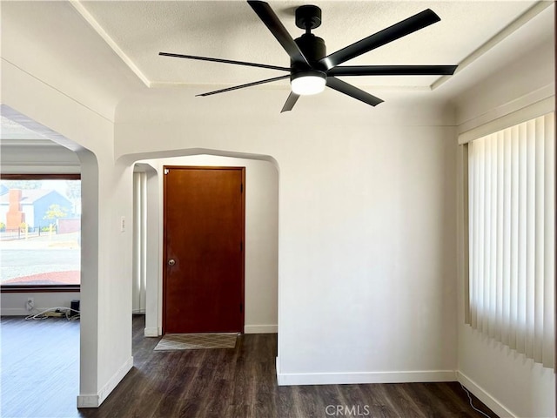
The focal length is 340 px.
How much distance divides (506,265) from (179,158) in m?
3.52

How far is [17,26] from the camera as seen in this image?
172 centimetres

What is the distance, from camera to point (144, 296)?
514cm

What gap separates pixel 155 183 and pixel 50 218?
2.08 m

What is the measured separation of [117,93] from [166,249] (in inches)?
80.9

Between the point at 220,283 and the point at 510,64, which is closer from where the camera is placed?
the point at 510,64

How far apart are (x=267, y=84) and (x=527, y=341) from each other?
8.42 feet

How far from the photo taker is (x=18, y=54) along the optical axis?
5.86ft

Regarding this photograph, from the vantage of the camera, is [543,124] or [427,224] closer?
[543,124]

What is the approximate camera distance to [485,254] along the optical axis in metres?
2.68

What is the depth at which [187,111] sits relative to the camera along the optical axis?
303 cm

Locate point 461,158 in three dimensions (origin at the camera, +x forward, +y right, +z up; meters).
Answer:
(3.02, 1.61, 0.45)

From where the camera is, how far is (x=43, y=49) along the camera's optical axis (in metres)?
1.95

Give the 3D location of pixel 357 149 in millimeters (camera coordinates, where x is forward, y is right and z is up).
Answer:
(3088, 709, 537)

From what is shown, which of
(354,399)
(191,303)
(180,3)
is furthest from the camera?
(191,303)

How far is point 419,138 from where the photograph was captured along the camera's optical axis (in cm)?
311

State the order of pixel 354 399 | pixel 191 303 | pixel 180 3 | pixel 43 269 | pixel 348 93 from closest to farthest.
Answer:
pixel 180 3, pixel 348 93, pixel 354 399, pixel 191 303, pixel 43 269

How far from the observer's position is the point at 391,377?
3043 millimetres

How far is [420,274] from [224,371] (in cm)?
204

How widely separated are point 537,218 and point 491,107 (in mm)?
928

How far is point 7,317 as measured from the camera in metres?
4.86

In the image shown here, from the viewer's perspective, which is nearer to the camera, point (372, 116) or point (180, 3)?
point (180, 3)

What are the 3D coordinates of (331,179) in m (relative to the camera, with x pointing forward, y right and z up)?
(3.07, 0.47, 0.26)
